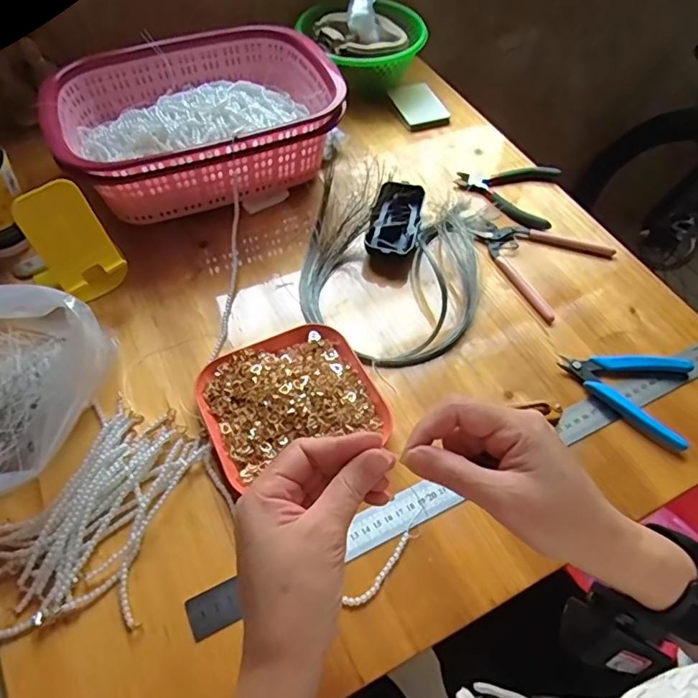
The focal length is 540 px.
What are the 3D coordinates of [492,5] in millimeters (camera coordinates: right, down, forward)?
(281, -670, 1052)

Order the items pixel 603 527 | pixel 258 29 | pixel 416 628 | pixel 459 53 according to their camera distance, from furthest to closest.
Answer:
pixel 459 53, pixel 258 29, pixel 416 628, pixel 603 527

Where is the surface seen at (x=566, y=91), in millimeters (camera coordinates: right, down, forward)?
(473, -561, 1176)

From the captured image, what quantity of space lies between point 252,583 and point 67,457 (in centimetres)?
26.3

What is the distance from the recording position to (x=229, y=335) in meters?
0.516

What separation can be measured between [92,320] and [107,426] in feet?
0.320

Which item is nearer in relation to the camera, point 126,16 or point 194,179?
point 194,179

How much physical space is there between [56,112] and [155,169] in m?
0.140

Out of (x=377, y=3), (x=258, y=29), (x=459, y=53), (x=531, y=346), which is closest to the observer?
(x=531, y=346)

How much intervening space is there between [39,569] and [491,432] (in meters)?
0.333

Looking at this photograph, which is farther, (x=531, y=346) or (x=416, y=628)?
(x=531, y=346)

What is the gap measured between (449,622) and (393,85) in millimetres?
667

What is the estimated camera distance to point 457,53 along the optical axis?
3.864ft

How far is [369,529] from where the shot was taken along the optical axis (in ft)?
1.372

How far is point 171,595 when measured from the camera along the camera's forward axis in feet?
1.277

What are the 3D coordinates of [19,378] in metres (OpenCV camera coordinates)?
(-0.273, 0.025, 0.447)

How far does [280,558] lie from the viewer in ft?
0.874

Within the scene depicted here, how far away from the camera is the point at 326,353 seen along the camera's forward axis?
0.498 m

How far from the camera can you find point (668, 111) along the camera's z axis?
45.17 inches

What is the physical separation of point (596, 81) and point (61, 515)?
1256 mm

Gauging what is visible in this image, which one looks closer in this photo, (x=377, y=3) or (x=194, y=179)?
(x=194, y=179)

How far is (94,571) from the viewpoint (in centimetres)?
39.4

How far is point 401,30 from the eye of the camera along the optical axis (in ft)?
2.384
